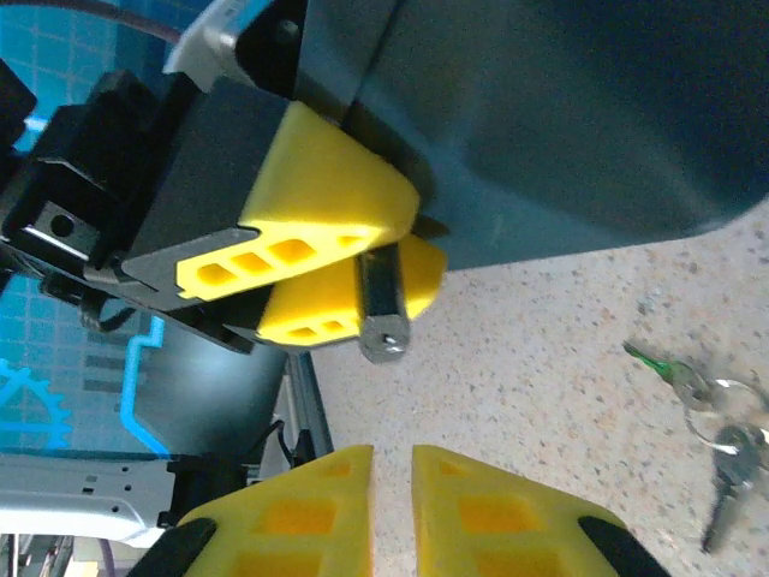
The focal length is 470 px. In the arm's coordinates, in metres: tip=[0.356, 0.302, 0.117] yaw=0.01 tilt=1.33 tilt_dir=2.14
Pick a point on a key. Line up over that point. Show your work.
Key: at (725, 469)
Spot straight below the gripper: (735, 489)
Error right in the image ≈ -0.001 m
Error up in the image ≈ 0.006 m
Image right, in the arm's axes = (cos(yaw), sin(yaw)) = (cos(0.01), sin(0.01)) = (1.000, 0.010)
Image up, in the arm's axes = (-sin(yaw), cos(yaw)) = (-0.010, 1.000)
Move = error right * image right + error up * image up = -0.001 * (1.000, 0.010) + 0.006 * (-0.010, 1.000) = (-0.001, 0.006) m
Target = tip + move = (0.356, 0.302) + (-0.001, 0.006) = (0.355, 0.308) m
Distance to move = sqrt((-0.001)^2 + 0.006^2) = 0.006 m
Lined up before moving (within 0.02 m)? 0.006 < 0.02, so yes
